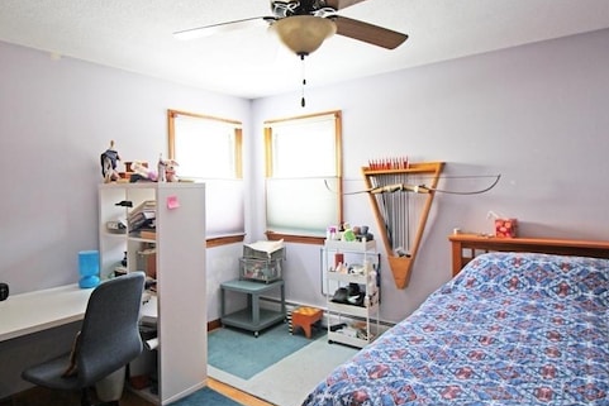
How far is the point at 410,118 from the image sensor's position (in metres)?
3.64

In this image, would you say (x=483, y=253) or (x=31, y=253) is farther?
(x=483, y=253)

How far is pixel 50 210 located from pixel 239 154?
6.79 ft

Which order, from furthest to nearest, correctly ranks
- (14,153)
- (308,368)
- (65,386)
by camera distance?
(308,368) → (14,153) → (65,386)

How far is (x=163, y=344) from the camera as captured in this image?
2.59 metres

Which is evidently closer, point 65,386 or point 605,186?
point 65,386

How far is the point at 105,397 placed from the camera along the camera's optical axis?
2.53m

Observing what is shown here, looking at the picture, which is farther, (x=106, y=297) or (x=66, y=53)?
(x=66, y=53)

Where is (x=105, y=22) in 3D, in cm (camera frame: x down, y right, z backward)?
(-107, -118, -235)

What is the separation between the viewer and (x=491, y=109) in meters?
3.30

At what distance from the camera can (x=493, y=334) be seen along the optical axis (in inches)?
80.5

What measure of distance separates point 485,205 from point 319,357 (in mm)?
1801

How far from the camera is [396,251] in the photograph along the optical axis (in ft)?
12.1

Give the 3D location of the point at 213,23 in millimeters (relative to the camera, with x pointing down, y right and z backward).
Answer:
(-1104, -566, -2482)

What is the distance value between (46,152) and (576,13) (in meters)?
3.57

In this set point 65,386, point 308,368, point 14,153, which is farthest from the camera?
point 308,368

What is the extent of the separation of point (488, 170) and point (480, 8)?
1302 millimetres

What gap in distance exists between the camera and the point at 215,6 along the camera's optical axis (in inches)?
88.1

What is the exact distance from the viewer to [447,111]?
347 centimetres

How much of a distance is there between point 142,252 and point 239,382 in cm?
119

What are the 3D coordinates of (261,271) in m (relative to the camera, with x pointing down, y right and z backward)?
(0.69, -0.44, -4.10)

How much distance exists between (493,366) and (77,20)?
9.13 ft

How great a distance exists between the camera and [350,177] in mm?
3988
